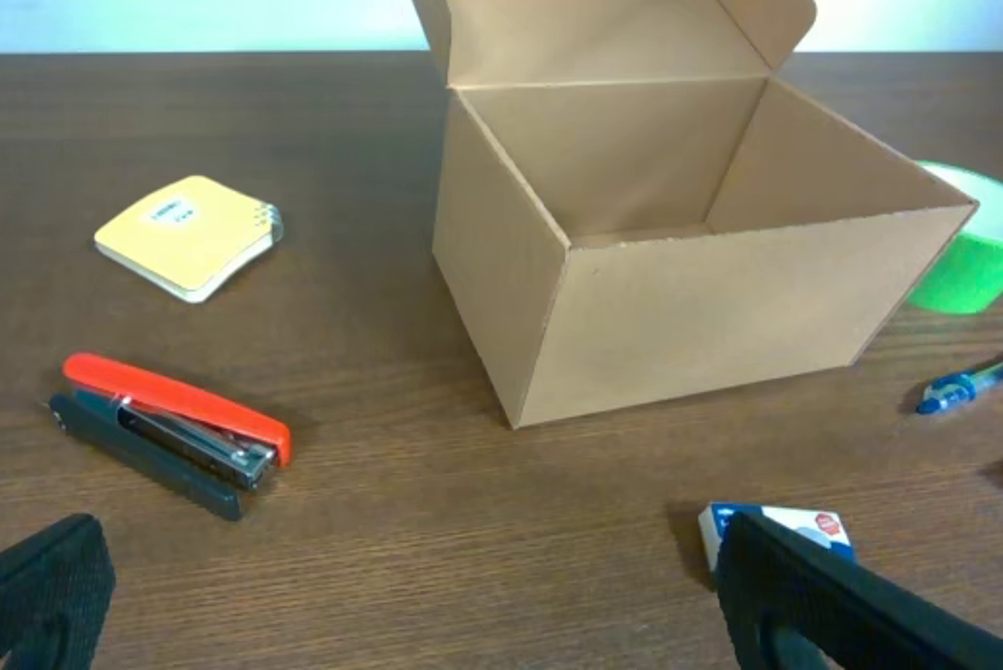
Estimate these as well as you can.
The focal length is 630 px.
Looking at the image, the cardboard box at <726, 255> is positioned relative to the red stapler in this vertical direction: up.
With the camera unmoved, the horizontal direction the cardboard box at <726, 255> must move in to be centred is left.
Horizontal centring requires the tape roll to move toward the left.
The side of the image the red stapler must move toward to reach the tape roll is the right.
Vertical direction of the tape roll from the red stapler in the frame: up
